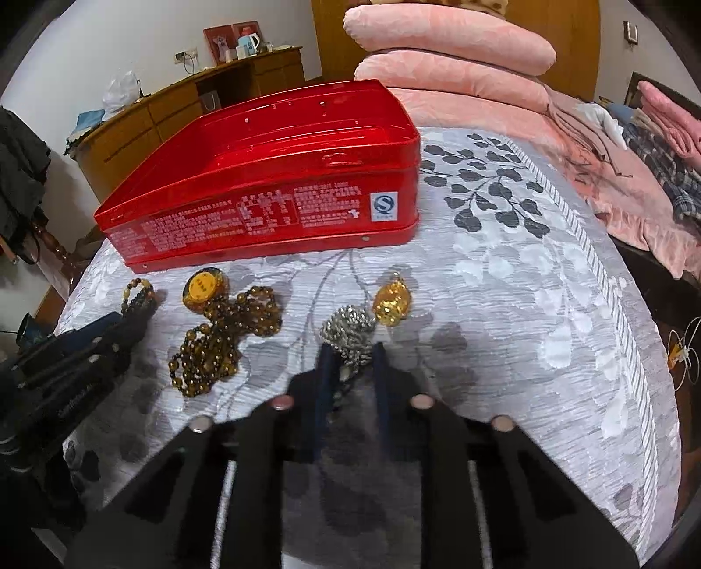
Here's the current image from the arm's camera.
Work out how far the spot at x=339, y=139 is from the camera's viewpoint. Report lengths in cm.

28.7 cm

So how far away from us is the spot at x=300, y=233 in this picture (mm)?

158 mm

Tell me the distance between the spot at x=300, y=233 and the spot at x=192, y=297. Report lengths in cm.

8.1 cm

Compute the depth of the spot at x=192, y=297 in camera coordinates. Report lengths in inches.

5.9 in

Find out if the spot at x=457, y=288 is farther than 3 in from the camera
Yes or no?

yes

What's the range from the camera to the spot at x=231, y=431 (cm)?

6.5 cm

